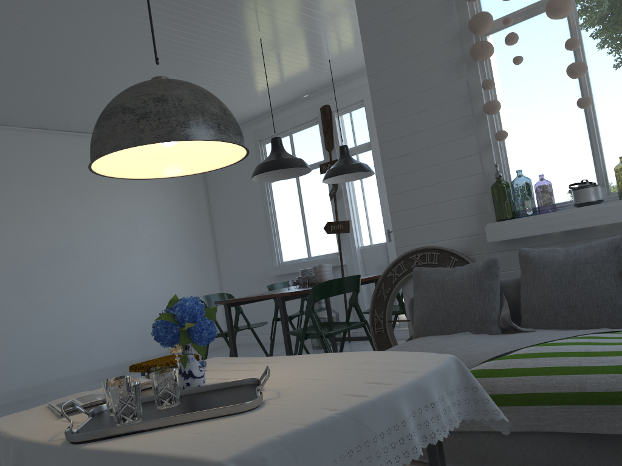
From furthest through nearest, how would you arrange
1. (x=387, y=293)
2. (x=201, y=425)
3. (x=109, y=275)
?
(x=109, y=275) → (x=387, y=293) → (x=201, y=425)

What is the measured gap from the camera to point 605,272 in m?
3.00

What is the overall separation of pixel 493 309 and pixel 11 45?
4.99 metres

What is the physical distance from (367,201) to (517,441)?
17.5 feet

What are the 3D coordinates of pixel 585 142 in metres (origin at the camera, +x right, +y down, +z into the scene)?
(1.82, -0.66, 3.57)

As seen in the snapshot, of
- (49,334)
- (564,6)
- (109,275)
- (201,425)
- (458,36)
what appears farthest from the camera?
(109,275)

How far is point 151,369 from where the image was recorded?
254 cm

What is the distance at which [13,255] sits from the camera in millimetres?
7194

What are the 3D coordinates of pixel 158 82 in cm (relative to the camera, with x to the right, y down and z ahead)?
(-54, -57, 192)

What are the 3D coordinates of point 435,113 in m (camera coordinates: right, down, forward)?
(0.97, -1.00, 4.19)

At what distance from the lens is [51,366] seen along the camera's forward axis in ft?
24.1

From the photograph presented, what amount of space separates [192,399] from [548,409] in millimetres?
1538

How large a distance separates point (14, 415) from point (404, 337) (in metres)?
5.55

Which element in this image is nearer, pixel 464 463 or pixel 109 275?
pixel 464 463

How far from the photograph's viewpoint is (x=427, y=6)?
4.18 metres

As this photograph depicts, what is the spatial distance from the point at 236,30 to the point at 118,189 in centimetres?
391

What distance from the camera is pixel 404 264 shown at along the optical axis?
173 inches

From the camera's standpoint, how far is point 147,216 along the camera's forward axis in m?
8.80

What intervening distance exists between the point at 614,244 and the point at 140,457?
9.15 ft

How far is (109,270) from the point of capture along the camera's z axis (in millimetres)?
8172

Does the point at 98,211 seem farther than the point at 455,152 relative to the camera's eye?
Yes

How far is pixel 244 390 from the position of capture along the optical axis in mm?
1856

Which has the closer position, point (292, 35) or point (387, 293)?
point (387, 293)
